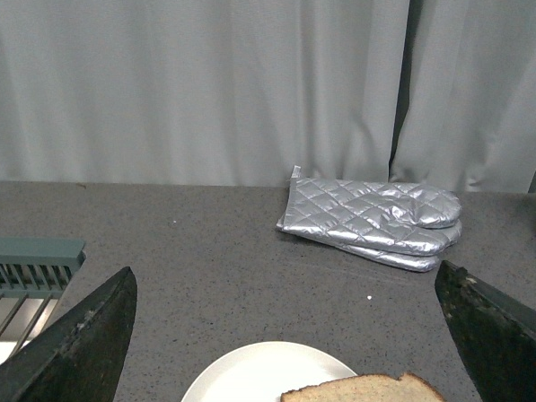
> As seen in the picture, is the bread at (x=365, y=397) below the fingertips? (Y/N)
Y
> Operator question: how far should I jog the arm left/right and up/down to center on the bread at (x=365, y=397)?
right by 0.091 meters, down by 0.225 meters
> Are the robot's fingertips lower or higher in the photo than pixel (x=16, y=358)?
higher
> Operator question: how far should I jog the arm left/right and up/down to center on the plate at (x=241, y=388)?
left by 0.016 meters, down by 0.249 meters
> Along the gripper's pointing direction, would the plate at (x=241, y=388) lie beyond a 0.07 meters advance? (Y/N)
Y
